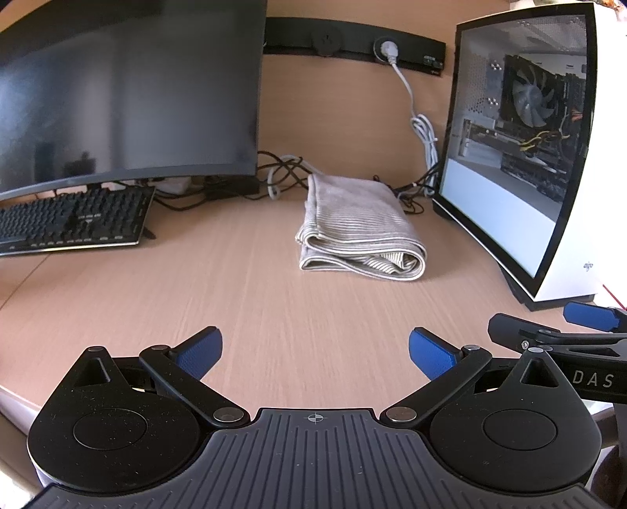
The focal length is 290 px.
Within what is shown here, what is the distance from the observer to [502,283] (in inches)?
14.22

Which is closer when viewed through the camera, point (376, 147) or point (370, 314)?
point (370, 314)

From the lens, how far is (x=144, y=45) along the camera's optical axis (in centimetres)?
29.4

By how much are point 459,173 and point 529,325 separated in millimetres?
445

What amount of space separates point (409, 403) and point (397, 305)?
0.258 m

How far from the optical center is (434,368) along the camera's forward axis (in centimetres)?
11.1

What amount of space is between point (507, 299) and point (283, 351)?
299 millimetres

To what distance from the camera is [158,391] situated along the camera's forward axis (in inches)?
2.91

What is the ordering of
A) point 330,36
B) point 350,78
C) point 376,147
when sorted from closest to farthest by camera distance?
point 330,36
point 350,78
point 376,147

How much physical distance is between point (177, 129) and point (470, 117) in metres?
0.490

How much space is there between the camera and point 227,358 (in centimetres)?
23.7

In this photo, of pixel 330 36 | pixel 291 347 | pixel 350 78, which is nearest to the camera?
pixel 291 347

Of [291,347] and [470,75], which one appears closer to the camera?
[291,347]

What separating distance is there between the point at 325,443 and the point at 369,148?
61.5 cm

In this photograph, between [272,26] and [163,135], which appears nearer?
[163,135]

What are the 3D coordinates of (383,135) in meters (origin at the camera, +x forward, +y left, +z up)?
(0.576, -0.146, 0.265)

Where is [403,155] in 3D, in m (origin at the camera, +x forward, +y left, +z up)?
(0.600, -0.193, 0.231)

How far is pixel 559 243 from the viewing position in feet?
0.831

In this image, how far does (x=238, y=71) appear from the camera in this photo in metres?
0.337

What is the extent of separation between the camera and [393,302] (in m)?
0.318

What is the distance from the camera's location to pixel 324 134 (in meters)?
0.568

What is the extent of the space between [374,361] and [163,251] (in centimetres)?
31.2

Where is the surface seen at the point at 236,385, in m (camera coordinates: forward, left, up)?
(0.216, 0.064, -0.101)
